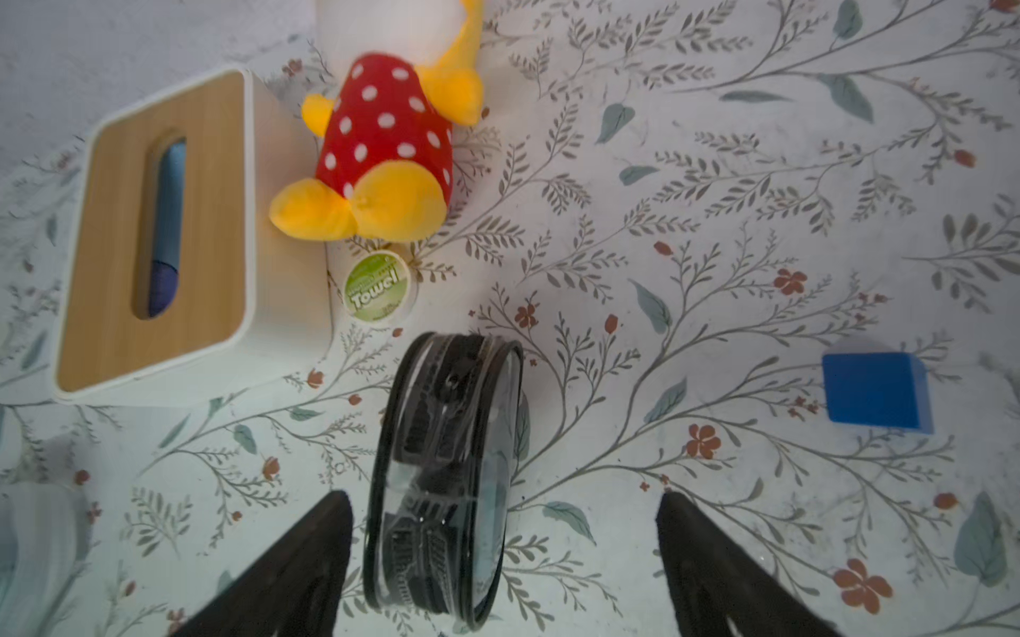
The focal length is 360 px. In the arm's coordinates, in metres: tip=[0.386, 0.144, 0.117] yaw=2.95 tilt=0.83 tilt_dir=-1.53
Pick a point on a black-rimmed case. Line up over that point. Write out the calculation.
Black-rimmed case: pixel (447, 475)
Going straight down, the gripper lands at: (551, 484)
Gap right in the image ~ -0.024 m
Gap up in the image ~ 0.008 m
Image right, in the arm's axes = (cos(yaw), sin(yaw)) = (cos(2.95), sin(2.95)) = (-0.982, 0.190)
Image up, in the arm's axes = (-sin(yaw), cos(yaw)) = (-0.190, -0.982)
Move = gap right * image right + gap up * image up = -0.024 * (-0.982, 0.190) + 0.008 * (-0.190, -0.982) = (0.022, -0.012) m
Goal = tip + move = (0.386, 0.144) + (0.022, -0.012) = (0.408, 0.132) m
Length of the move = sqrt(0.022**2 + (-0.012)**2) = 0.025 m
Lined up before moving (within 0.02 m)? 0.025 >= 0.02, so no
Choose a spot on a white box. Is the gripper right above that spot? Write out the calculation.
White box: pixel (154, 237)
Going straight down, the gripper lands at: (551, 484)
Gap right in the image ~ -0.220 m
Gap up in the image ~ 0.122 m
Image right, in the arm's axes = (cos(yaw), sin(yaw)) = (cos(2.95), sin(2.95)) = (-0.982, 0.190)
Image up, in the arm's axes = (-sin(yaw), cos(yaw)) = (-0.190, -0.982)
Move = gap right * image right + gap up * image up = -0.220 * (-0.982, 0.190) + 0.122 * (-0.190, -0.982) = (0.193, -0.162) m
Goal = tip + move = (0.386, 0.144) + (0.193, -0.162) = (0.579, -0.018) m
Length of the move = sqrt(0.193**2 + (-0.162)**2) = 0.252 m
Lined up (within 0.02 m)? 0.252 >= 0.02, so no
